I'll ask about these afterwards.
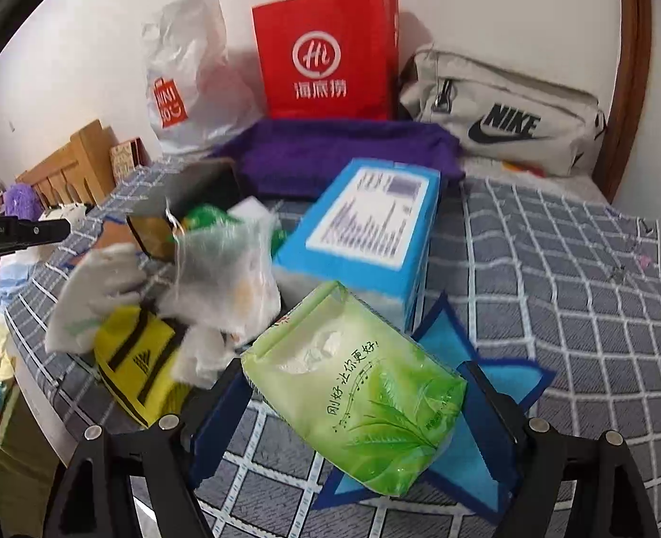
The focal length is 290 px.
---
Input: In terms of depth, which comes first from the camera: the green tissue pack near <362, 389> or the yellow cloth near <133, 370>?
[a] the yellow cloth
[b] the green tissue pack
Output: b
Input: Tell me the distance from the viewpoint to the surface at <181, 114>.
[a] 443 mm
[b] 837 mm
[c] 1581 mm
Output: a
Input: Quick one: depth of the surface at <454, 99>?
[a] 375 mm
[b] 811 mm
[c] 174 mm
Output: a
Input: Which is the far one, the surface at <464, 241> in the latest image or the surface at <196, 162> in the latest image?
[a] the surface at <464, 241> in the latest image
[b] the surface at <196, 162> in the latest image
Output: b
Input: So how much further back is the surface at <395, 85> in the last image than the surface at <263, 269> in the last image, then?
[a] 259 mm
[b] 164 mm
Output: a
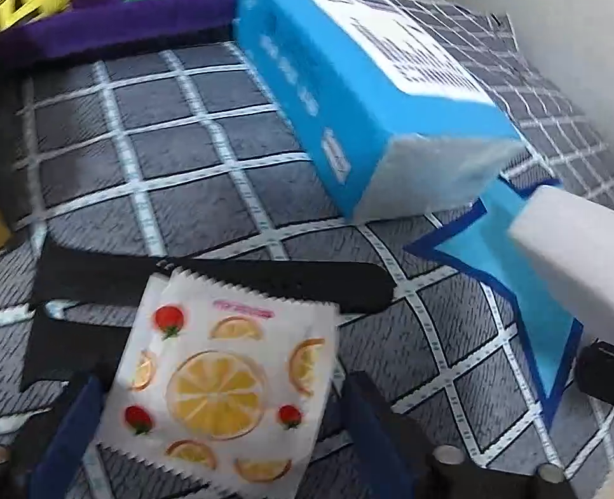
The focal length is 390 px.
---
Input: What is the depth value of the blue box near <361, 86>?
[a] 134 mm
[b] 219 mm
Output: a
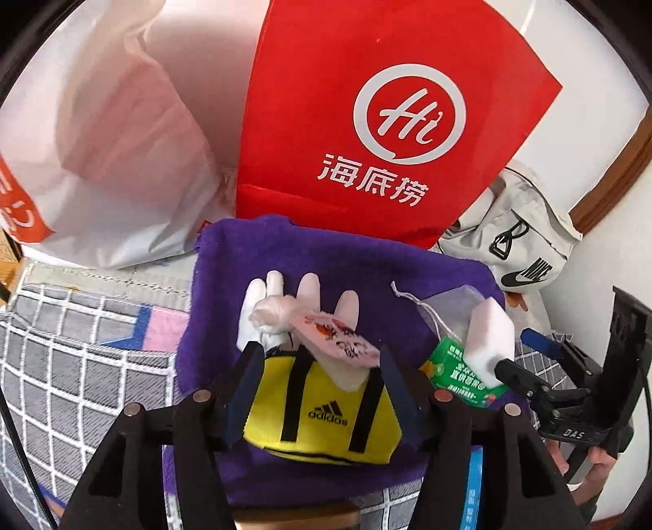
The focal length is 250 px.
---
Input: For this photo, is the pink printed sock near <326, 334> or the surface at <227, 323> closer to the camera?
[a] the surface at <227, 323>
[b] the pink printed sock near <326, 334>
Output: b
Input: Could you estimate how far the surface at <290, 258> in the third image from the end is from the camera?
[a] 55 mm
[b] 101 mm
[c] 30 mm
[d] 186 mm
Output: d
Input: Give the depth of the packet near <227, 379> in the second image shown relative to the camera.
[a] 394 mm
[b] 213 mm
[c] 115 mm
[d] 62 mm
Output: c
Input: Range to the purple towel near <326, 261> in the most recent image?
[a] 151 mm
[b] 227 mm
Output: b
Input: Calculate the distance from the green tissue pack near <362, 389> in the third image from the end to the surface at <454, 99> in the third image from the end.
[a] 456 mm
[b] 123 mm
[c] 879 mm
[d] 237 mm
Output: a
